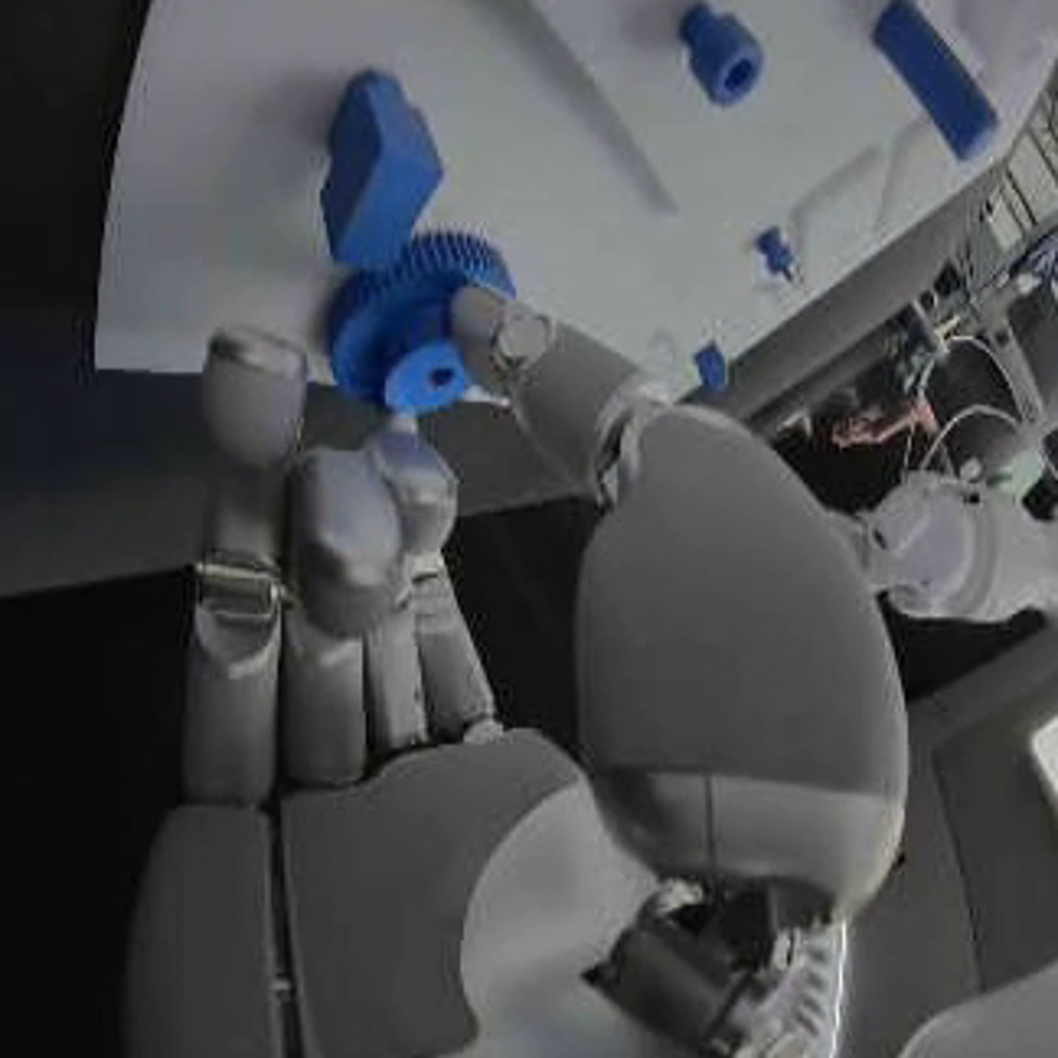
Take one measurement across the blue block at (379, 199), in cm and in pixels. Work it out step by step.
Real size ≈ 3.0 cm
Opposite edges: (371, 269), (395, 78)
Size in the image = √((395 − 371)² + (269 − 78)²) = 193 px
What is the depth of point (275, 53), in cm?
5.7
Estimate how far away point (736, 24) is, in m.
0.058
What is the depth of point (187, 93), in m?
0.053
